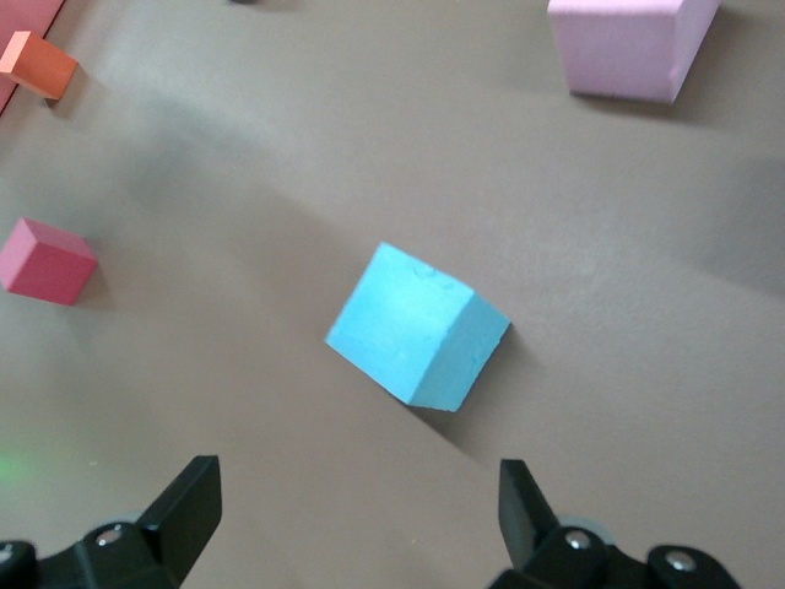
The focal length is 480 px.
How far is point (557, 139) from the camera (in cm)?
28.2
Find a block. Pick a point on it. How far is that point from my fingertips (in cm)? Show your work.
Where the fingertips would meet: pixel (364, 469), depth ≈ 16.4 cm
Block: pixel (412, 325), depth ≈ 22.8 cm
Ahead = object depth - fingertip depth = 22.8 - 16.4 = 6.4 cm
Right of the fingertips ≈ 1.9 cm
Down from the fingertips ≈ -4.6 cm
Distance = √(ahead² + right² + down²) = √(6.4² + 1.9² + (-4.6)²) = 8.1 cm
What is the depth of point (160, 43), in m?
0.57
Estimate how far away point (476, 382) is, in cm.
26.6
